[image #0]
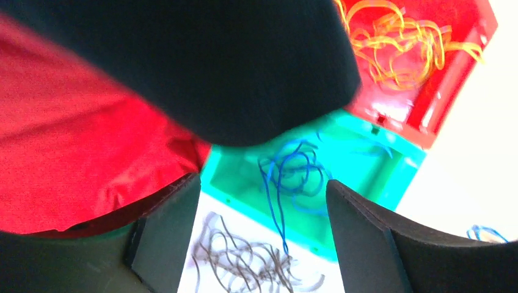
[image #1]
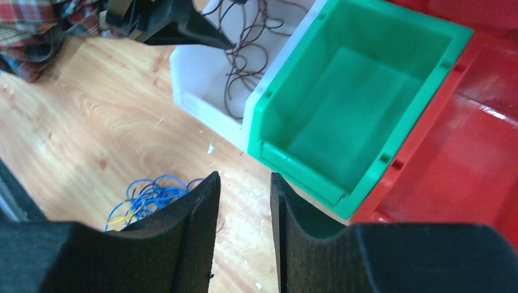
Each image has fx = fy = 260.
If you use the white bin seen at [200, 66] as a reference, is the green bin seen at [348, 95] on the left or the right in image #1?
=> right
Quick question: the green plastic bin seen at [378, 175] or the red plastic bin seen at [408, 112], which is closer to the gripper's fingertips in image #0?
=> the green plastic bin
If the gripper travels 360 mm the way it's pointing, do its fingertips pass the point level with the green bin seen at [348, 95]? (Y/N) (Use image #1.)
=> Y
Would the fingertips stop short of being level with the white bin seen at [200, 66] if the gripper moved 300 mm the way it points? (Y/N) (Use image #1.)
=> N
